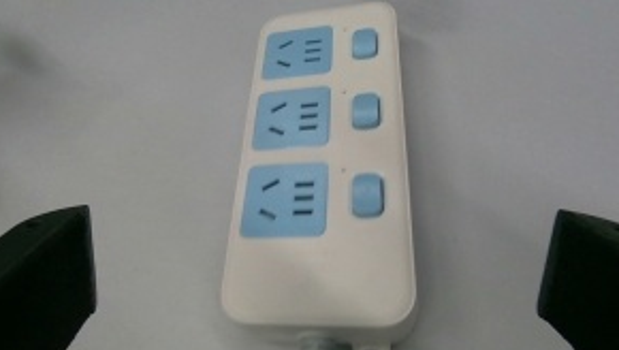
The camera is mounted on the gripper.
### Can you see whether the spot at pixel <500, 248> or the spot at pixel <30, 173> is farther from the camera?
spot at pixel <30, 173>

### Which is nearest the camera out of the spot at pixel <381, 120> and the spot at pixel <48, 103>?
spot at pixel <381, 120>

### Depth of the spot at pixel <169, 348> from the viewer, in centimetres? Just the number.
19.1

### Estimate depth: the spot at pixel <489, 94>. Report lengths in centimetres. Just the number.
23.2

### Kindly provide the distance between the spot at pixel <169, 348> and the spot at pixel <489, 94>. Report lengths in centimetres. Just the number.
18.9

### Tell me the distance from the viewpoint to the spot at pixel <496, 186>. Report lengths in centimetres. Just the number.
20.6

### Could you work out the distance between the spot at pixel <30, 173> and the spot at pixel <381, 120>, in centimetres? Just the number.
20.9

